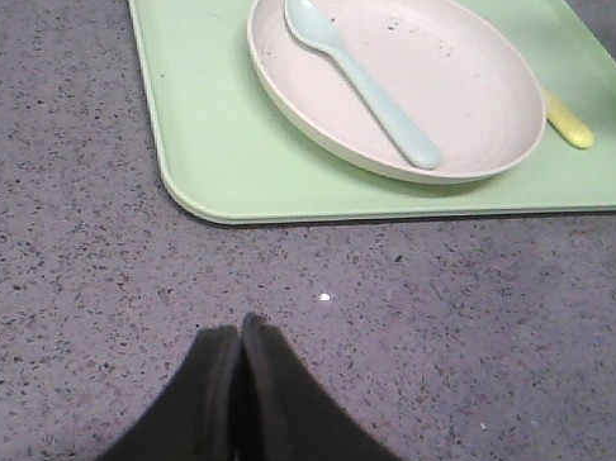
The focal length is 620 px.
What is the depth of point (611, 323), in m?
0.34
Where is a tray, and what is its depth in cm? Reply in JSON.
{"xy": [235, 164], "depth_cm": 34.8}
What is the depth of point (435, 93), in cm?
42.3
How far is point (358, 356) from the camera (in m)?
0.29
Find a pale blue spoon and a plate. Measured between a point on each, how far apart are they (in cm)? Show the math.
Pale blue spoon: pixel (311, 27), depth ~ 42.3 cm
Plate: pixel (441, 61), depth ~ 44.7 cm
Offset across the image ~ 9.8 cm
Depth offset = 44.7 - 42.3 = 2.4 cm
Straight-line distance = sqrt(offset across the image**2 + depth offset**2) = sqrt(9.8**2 + 2.4**2) = 10.1 cm
